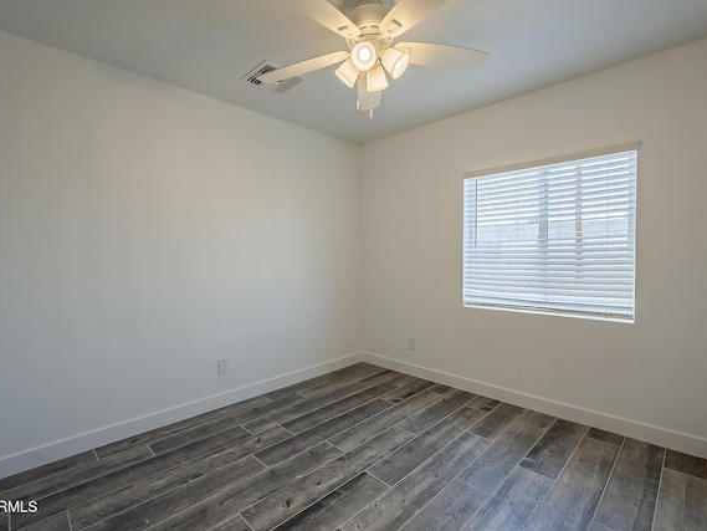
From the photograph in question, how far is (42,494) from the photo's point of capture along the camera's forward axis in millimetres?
1814

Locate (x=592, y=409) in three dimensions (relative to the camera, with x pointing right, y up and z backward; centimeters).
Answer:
(176, -106, -257)

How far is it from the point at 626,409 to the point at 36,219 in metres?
4.08

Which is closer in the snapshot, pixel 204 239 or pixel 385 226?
pixel 204 239

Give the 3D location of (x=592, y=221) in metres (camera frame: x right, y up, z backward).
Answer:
(1.76, 0.32, -2.58)

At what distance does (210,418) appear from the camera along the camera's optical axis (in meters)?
2.70

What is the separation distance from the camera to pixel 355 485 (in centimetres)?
191

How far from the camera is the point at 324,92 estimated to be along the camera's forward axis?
271cm

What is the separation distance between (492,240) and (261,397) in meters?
2.53

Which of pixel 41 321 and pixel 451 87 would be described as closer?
pixel 41 321

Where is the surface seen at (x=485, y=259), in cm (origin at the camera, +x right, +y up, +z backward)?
(120, 6, -318)

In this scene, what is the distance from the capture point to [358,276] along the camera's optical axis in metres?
4.14

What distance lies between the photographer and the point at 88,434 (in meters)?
2.23

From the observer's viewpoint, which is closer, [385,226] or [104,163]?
[104,163]

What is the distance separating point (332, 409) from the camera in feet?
9.36

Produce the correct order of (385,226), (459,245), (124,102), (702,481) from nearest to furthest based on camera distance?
(702,481), (124,102), (459,245), (385,226)

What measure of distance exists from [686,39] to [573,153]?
2.65ft

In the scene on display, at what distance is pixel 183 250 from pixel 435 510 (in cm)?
241

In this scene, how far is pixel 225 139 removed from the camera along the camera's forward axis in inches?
115

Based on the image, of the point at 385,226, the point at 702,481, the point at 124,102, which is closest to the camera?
the point at 702,481

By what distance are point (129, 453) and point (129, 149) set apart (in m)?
2.06

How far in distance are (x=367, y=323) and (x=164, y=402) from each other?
2.25m

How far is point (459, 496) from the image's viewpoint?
1837mm
